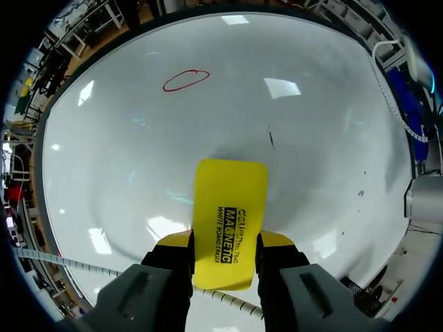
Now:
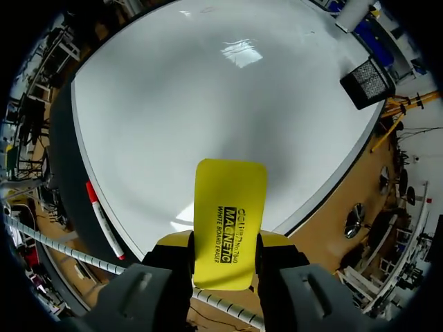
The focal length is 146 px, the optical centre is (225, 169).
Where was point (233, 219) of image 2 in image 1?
moved
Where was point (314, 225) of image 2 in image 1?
out of view
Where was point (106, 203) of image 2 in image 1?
[72, 275]
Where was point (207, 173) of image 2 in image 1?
moved
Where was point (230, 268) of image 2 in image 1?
moved
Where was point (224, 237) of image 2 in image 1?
moved
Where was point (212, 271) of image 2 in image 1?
moved
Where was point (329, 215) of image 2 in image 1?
out of view
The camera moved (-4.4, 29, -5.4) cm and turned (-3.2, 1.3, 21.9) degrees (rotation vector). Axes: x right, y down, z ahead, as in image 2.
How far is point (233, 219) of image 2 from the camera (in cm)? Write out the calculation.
Same point in image 1: it moved, so can't triangulate
Depth ≈ 9.4 cm
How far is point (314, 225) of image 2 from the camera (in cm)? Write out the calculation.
Same point in image 1: out of view, so can't triangulate
Depth ≈ 19.0 cm
